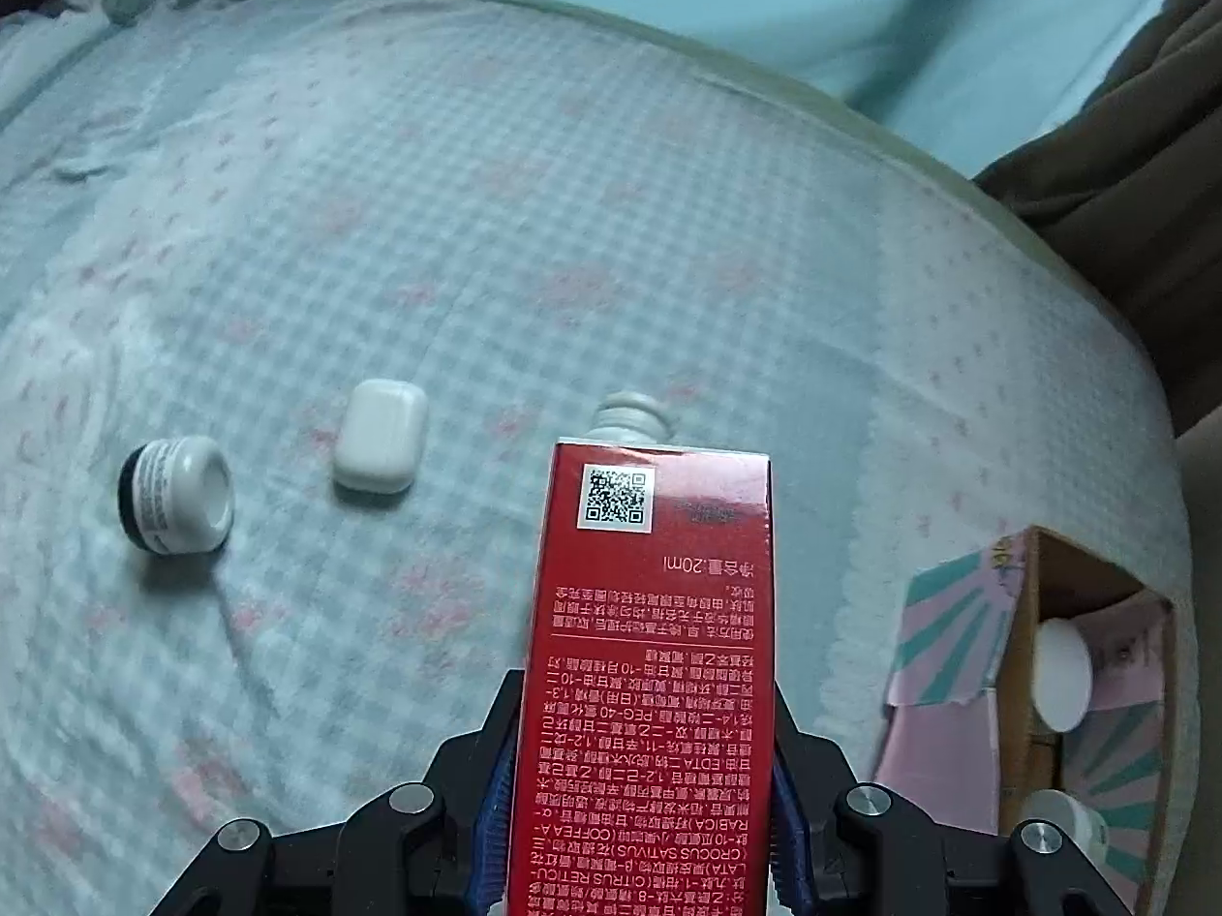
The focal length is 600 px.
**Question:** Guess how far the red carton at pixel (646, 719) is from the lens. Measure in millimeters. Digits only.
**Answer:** 87

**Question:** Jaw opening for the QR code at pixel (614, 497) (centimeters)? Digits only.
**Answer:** 1.2

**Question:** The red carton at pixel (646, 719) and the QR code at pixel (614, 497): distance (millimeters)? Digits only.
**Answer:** 35

